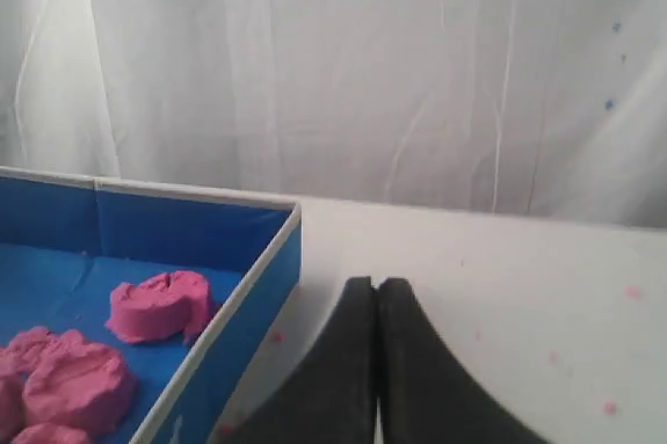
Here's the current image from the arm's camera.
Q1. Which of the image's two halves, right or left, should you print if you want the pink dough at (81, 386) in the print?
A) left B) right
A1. A) left

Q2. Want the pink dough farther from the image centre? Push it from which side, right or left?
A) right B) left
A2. A) right

